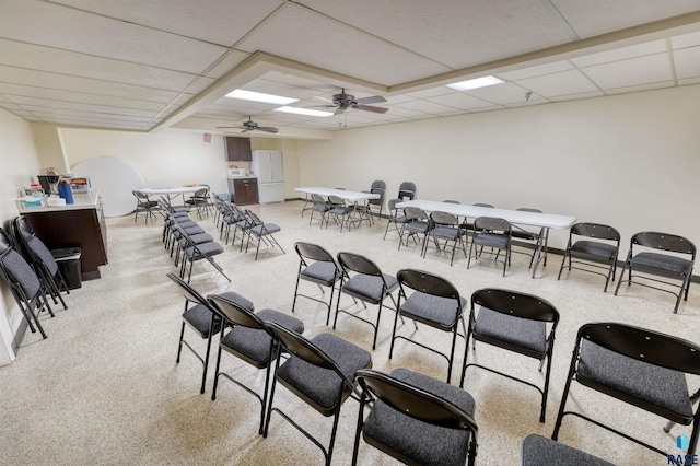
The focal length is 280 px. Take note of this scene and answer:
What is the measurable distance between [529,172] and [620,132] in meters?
1.24

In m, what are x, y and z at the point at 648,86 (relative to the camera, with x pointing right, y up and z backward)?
(3.77, 1.84, -3.55)

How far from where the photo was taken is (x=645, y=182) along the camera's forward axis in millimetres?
3904

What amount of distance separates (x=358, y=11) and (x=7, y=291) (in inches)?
149

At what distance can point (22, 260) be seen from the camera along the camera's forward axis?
2609mm

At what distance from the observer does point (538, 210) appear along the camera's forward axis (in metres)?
4.63

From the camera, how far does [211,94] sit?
3170 millimetres

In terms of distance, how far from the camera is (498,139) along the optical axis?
17.4ft

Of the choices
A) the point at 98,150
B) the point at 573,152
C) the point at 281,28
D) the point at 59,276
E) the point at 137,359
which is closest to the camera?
the point at 281,28

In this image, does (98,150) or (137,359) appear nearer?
(137,359)

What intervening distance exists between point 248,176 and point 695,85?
32.6ft

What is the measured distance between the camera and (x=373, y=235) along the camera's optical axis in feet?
19.7

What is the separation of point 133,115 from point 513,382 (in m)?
6.25

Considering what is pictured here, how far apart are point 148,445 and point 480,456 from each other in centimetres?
185

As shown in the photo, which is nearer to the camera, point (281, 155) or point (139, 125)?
point (139, 125)

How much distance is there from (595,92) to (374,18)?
3.92 m

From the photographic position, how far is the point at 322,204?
671 cm

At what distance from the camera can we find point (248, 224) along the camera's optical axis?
4801mm

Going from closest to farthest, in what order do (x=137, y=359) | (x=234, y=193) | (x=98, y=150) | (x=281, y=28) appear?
(x=281, y=28), (x=137, y=359), (x=98, y=150), (x=234, y=193)

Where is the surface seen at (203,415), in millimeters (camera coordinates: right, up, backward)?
(-925, -1154, -1783)

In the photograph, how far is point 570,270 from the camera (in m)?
4.07

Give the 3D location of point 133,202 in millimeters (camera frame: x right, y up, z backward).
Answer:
(-6079, 846, -7918)

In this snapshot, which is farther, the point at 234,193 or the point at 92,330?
the point at 234,193
